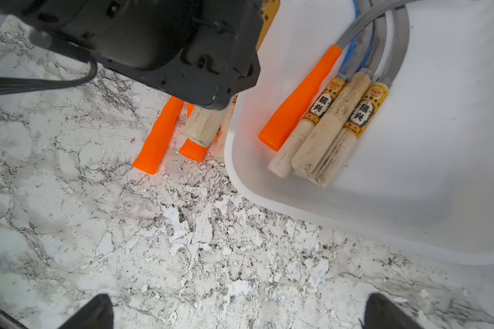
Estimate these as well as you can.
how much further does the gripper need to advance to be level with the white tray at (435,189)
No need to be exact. 17 cm
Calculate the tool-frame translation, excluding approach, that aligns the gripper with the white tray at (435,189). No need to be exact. 21 cm right, 6 cm down
